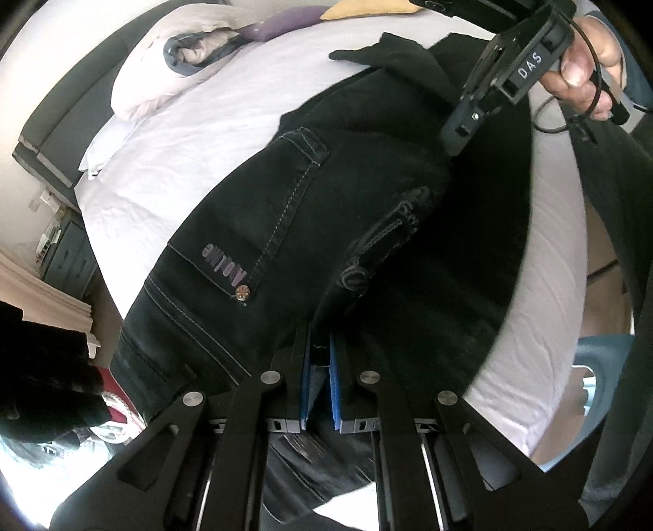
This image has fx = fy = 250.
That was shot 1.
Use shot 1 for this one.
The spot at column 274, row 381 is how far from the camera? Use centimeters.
8cm.
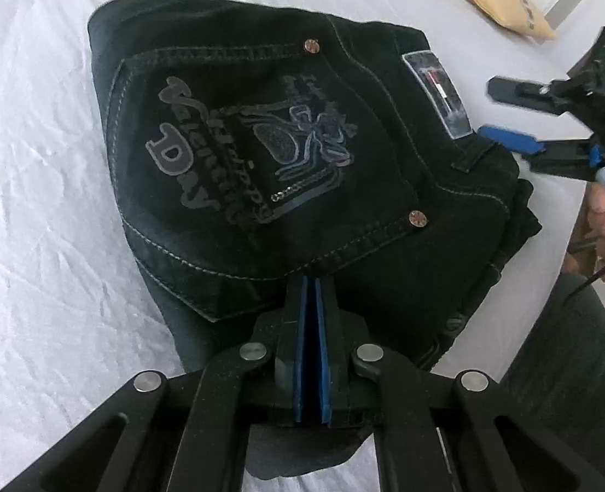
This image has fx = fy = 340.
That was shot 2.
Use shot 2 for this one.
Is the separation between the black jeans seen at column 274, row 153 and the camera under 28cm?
Yes.
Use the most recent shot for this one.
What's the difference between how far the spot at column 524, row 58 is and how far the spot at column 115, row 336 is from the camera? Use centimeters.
41cm.
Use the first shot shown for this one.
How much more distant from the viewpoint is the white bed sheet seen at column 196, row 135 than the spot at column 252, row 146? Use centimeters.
11cm.
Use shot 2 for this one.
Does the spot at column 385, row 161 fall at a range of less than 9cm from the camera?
No.
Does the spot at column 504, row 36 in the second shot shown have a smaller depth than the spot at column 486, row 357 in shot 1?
No.
